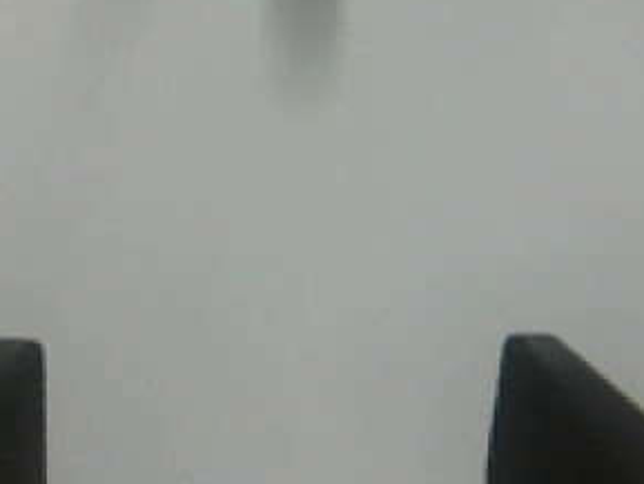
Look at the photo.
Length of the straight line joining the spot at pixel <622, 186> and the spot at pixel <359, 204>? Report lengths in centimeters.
The distance is about 9.8cm.
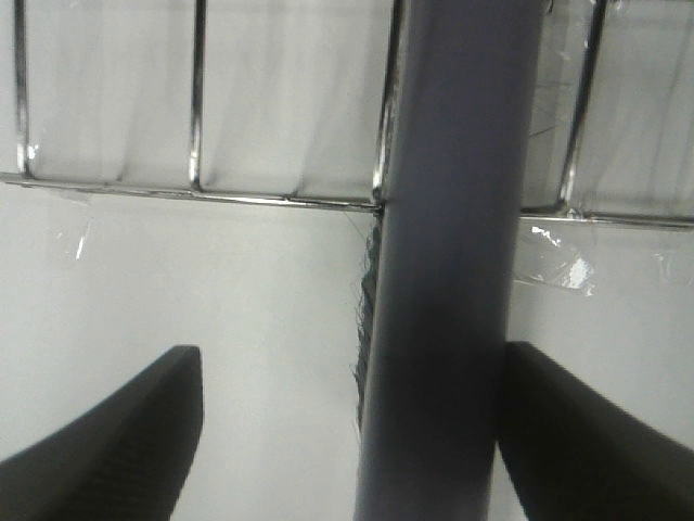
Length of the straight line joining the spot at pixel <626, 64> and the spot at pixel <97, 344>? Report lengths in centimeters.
The distance is about 24.7cm.
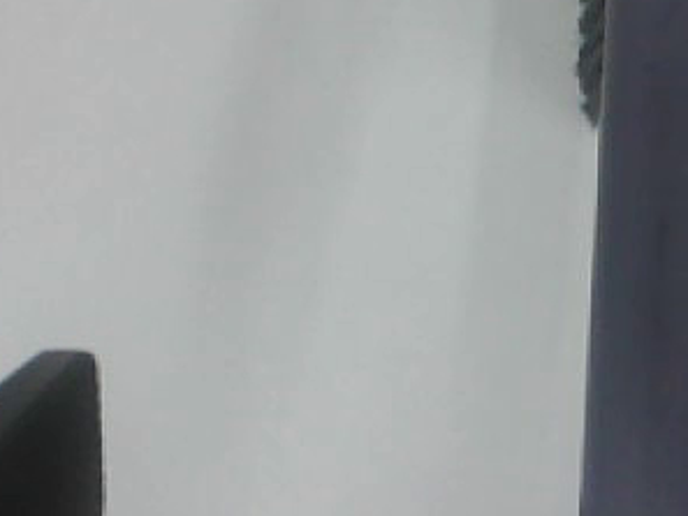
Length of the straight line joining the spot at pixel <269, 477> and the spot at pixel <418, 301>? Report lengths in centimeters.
The distance is about 8.1cm.
